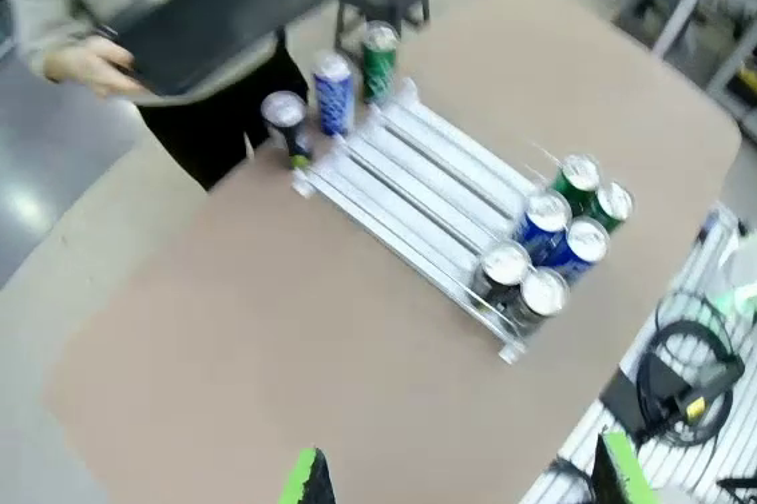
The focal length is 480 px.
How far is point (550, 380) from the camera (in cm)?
60.7
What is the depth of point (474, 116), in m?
0.715
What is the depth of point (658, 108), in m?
0.771
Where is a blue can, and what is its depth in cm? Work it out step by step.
Location: (581, 250)
Edge pixels: (564, 237), (595, 263)
Apparent size = sqrt((595 - 564)^2 + (263 - 237)^2) = 40 px
Physical size ≈ 4.4 cm
Depth = focal length * physical size / apparent size = 480 * 4.4 / 40 = 52.8 cm
